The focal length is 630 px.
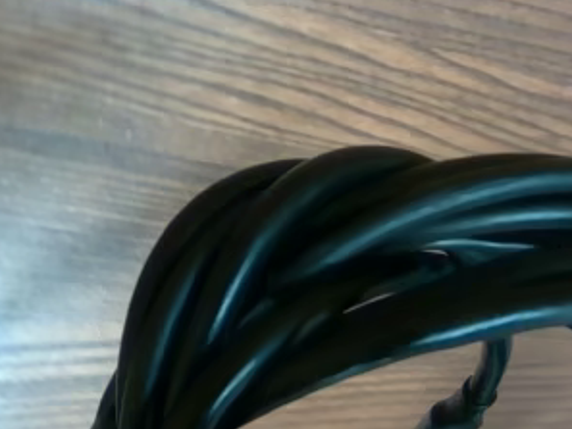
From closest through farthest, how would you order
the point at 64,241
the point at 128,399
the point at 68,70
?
the point at 128,399
the point at 68,70
the point at 64,241

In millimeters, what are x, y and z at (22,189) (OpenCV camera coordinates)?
(-112, -11, 253)

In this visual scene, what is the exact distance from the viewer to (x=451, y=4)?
0.302 meters

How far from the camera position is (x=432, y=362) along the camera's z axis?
39.9 centimetres

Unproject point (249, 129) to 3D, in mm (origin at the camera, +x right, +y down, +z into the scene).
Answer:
(-17, -38, 286)

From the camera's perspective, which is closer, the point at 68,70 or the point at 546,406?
the point at 68,70

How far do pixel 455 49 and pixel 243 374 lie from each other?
0.864ft

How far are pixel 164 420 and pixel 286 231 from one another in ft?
0.102

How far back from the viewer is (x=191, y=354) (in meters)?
0.085

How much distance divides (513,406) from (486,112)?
8.54 inches

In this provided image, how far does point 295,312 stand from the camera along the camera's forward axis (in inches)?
3.40

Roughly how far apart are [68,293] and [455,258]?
227 millimetres

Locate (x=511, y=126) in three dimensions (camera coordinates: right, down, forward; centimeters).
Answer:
(11.1, -4.5, 34.5)

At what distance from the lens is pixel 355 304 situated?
0.295 feet

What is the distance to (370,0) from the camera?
28.5cm

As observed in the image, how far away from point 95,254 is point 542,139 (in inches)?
9.44

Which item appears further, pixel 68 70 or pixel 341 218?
pixel 68 70

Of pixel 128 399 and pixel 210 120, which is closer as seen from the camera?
pixel 128 399

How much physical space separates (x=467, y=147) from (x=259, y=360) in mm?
278

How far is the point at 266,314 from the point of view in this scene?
0.086m

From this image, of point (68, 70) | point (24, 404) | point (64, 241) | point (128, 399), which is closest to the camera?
point (128, 399)

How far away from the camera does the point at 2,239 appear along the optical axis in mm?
258

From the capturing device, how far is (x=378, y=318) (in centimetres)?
8.7
